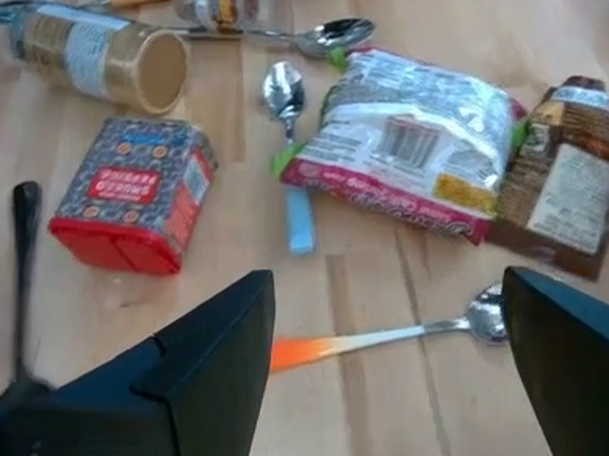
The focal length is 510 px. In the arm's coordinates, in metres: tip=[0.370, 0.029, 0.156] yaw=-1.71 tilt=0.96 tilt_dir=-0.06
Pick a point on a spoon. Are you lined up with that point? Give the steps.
Spoon: pixel (296, 351)
Where the gripper would land if lowered straight down: (411, 441)
Gap right in the image ≈ -0.058 m
Gap up in the image ≈ 0.044 m
Image right, in the arm's axes = (cos(yaw), sin(yaw)) = (cos(-1.71), sin(-1.71)) = (-0.139, -0.990)
Image up, in the arm's axes = (-sin(yaw), cos(yaw)) = (0.990, -0.139)
Move = gap right × image right + gap up × image up = -0.058 × (-0.139, -0.990) + 0.044 × (0.990, -0.139) = (0.052, 0.051) m
Target = tip + move = (0.370, 0.029) + (0.052, 0.051) = (0.422, 0.080) m
Length of the move = √(0.052² + 0.051²) = 0.073 m
Lined up (within 0.02 m)? 0.073 ≥ 0.02, so no
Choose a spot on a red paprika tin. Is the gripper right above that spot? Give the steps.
Red paprika tin: pixel (122, 221)
Where the gripper would land if lowered straight down: (411, 441)
Gap right in the image ≈ -0.143 m
Gap up in the image ≈ 0.099 m
Image right, in the arm's axes = (cos(yaw), sin(yaw)) = (cos(-1.71), sin(-1.71)) = (-0.139, -0.990)
Image up, in the arm's axes = (-sin(yaw), cos(yaw)) = (0.990, -0.139)
Move = gap right × image right + gap up × image up = -0.143 × (-0.139, -0.990) + 0.099 × (0.990, -0.139) = (0.118, 0.128) m
Target = tip + move = (0.370, 0.029) + (0.118, 0.128) = (0.488, 0.157) m
Length of the move = √(0.118² + 0.128²) = 0.174 m
Lined up (within 0.02 m)? 0.174 ≥ 0.02, so no
